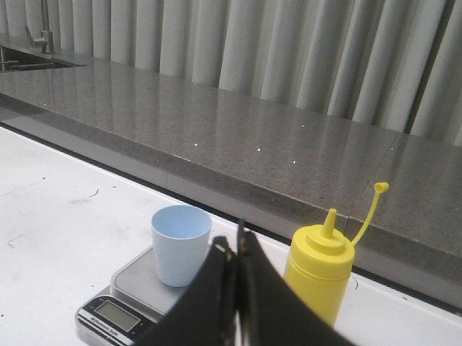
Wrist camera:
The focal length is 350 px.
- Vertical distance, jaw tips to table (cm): 29
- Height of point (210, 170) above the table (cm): 9
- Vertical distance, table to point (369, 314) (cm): 0
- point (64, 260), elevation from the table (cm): 0
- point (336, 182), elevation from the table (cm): 9
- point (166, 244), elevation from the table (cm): 11
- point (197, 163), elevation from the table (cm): 9
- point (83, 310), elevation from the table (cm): 2
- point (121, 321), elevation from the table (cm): 2
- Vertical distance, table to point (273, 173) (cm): 10
